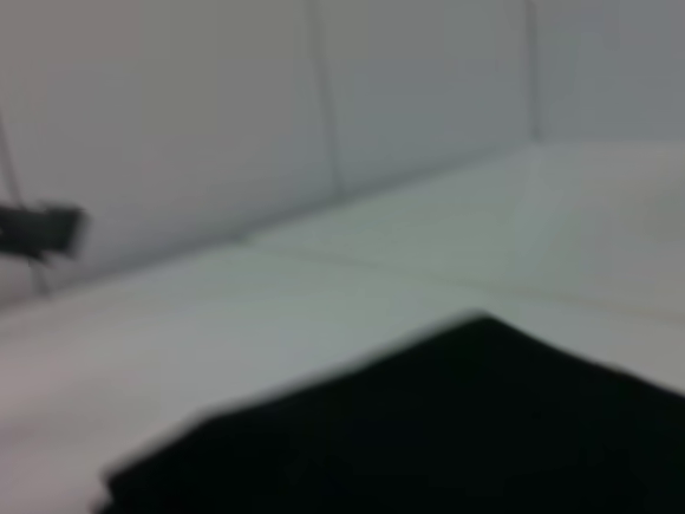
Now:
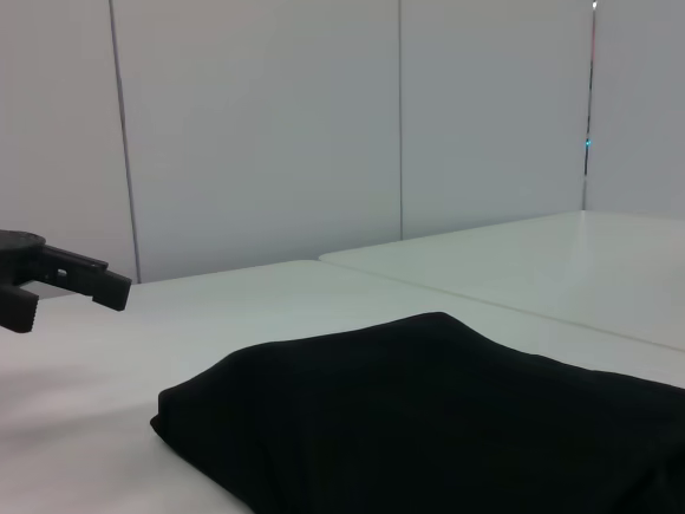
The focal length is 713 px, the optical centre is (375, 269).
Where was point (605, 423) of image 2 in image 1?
[536, 426]
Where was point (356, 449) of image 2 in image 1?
out of view
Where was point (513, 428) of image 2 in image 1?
[426, 450]
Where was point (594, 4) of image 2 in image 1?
out of view
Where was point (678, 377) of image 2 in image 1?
[622, 341]
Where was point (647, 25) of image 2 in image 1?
out of view
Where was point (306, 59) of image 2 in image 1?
[182, 4]
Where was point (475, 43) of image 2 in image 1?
out of view
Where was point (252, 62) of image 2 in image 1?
[117, 15]
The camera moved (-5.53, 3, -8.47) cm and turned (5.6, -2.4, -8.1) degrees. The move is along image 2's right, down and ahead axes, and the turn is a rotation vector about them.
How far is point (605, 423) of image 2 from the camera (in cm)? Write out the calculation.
Match in image 1: (536, 426)
Lens distortion: small
With the camera's turn undone = (536, 426) rotated by (-5.6, 2.4, 8.1) degrees = (543, 527)
Parallax in y = 527 - 423 = 104 px
Pixels from centre = 527 - 269 = 258 px
Depth = (focal length * move down - pixels from centre * move ahead) / parallax = (713 * 3 - 258 * (-8.47)) / 104 = (2139 - (-2185.26)) / 104 = 4324.26 / 104 = 41.6 cm
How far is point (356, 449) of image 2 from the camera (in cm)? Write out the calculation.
Match in image 1: out of view, so can't triangulate
Depth: about 38.8 cm
